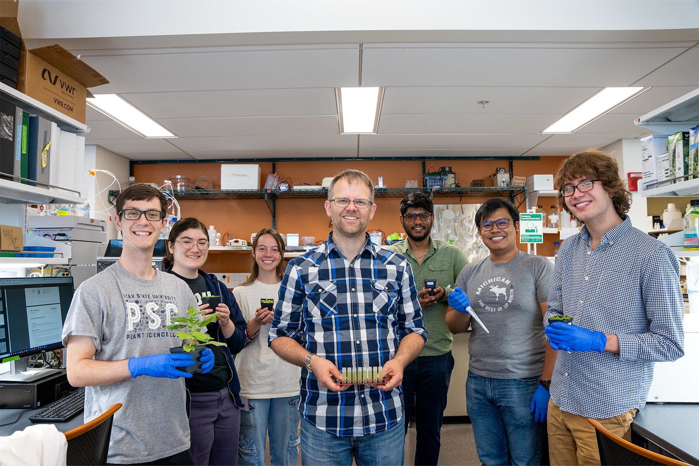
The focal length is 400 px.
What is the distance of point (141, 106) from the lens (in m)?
3.47

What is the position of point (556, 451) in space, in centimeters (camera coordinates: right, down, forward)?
(82, 87, 159)

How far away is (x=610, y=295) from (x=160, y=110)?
3.64m

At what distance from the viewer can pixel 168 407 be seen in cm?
145

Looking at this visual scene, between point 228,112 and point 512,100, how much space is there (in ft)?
8.27

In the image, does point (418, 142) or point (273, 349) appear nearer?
point (273, 349)

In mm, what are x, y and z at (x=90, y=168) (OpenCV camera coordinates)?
(-2968, -733, 4566)

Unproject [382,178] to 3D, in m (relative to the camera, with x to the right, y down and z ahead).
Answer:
(0.43, -0.71, 5.20)

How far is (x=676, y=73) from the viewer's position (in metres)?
3.02

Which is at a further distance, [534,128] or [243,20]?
[534,128]

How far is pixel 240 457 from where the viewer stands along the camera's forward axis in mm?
2148

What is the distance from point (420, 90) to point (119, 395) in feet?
9.36

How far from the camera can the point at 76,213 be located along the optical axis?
10.7 ft

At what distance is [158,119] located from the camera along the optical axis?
3.78 metres

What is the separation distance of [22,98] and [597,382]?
2.63 meters

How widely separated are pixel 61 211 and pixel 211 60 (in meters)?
1.50

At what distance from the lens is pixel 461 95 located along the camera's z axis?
333 cm

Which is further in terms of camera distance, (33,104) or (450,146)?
(450,146)

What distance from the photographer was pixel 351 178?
148cm

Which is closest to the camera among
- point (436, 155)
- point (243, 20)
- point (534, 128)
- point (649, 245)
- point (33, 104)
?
point (649, 245)

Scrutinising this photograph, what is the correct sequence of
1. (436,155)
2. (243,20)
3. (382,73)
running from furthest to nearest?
(436,155) > (382,73) > (243,20)

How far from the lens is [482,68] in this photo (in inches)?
114

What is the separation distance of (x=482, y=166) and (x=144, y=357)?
4.80 m
